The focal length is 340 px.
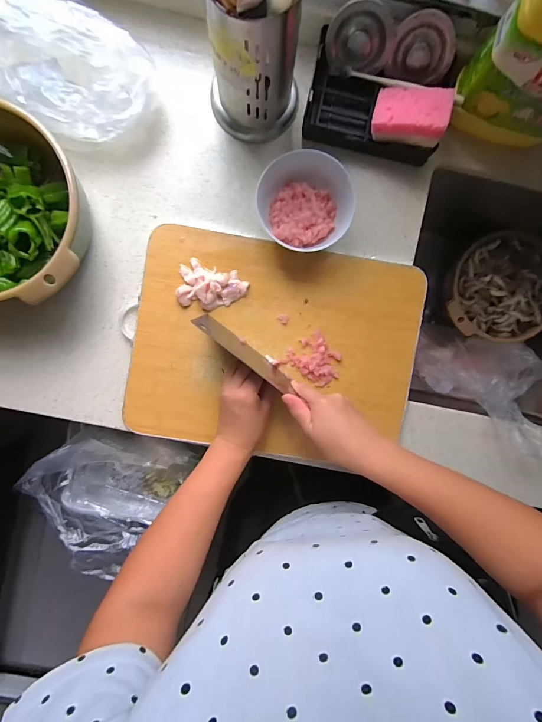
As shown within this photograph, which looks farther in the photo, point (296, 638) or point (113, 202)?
point (113, 202)

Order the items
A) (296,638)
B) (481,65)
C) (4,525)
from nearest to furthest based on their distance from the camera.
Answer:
(296,638) → (481,65) → (4,525)

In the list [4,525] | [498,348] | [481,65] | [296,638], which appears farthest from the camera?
[4,525]

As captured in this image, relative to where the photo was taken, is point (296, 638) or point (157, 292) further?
point (157, 292)

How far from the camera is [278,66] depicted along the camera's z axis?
0.384 meters

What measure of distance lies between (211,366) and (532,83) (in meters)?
0.507

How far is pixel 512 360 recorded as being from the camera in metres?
0.625

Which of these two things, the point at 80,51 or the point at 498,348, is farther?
the point at 498,348

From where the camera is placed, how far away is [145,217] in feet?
1.582

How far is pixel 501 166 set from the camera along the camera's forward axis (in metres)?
0.510

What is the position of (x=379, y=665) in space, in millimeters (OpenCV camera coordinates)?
(61, 171, 189)

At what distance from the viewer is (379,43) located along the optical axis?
43.4cm

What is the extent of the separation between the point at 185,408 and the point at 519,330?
658 millimetres

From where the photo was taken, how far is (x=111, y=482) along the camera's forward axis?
590 mm

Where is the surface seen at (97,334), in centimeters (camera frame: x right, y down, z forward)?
(-24.7, -3.8, 48.2)

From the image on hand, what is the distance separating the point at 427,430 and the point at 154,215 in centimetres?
50.7

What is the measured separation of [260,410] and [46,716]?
30.2 cm

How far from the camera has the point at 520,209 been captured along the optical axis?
732mm

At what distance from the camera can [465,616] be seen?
0.668 ft

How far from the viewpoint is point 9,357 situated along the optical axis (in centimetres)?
48.3

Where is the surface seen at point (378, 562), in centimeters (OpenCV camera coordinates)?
(7.6, 14.4, 24.1)

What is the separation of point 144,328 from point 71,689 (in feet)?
1.185

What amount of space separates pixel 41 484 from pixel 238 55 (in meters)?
0.600
